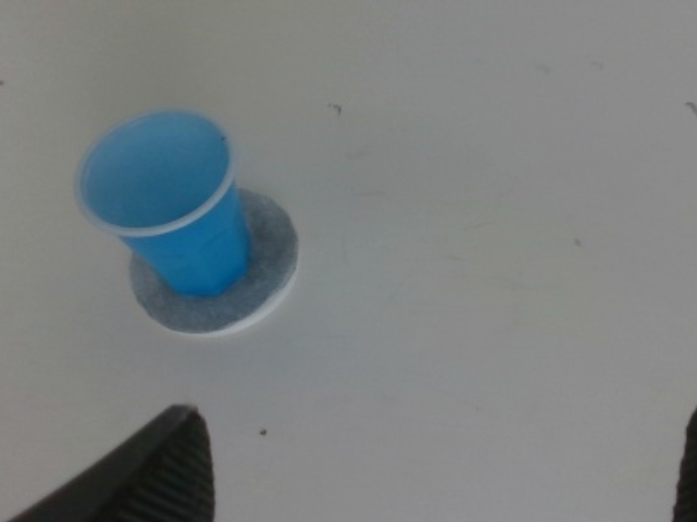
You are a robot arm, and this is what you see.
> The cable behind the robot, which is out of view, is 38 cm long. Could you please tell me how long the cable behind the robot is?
The cable behind the robot is 38 cm long.
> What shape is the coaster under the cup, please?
Round and flat
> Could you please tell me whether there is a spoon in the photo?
No, there is no spoon in the photo.
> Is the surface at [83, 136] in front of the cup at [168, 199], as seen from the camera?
No
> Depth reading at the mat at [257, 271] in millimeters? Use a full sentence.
Seen from the camera, the mat at [257, 271] lies at a depth of 407 millimetres.
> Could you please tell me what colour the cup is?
The cup is blue.
